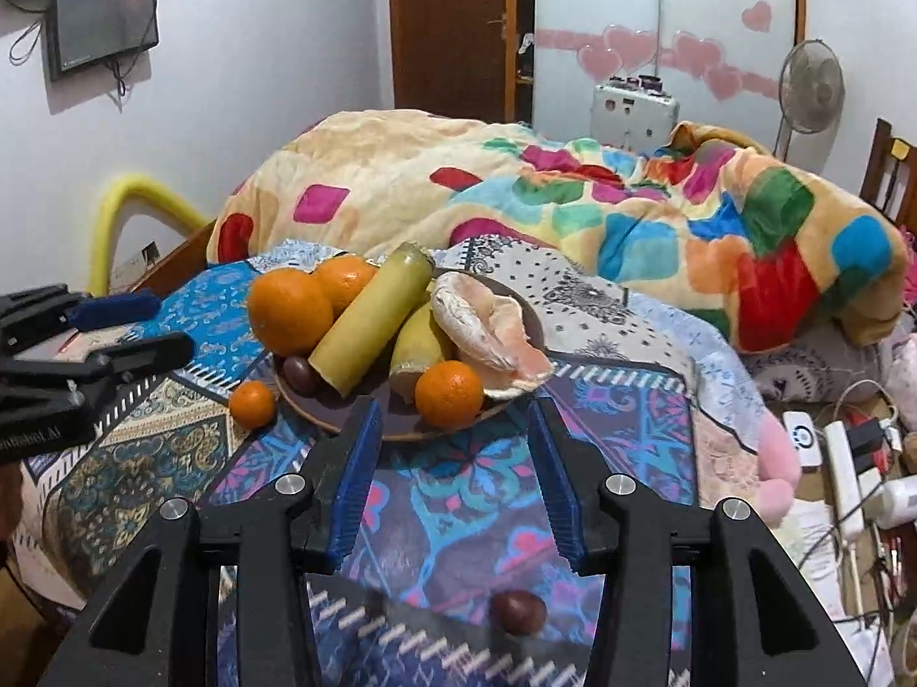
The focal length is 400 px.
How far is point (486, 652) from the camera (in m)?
0.130
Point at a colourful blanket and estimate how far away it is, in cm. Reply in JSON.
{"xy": [746, 242], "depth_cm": 48.1}
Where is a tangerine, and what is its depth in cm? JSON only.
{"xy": [450, 395], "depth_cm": 20.1}
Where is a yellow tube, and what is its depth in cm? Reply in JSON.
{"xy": [129, 186], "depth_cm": 93.4}
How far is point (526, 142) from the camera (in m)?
0.915
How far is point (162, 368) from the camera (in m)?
0.141
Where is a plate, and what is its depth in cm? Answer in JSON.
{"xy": [327, 409], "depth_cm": 23.5}
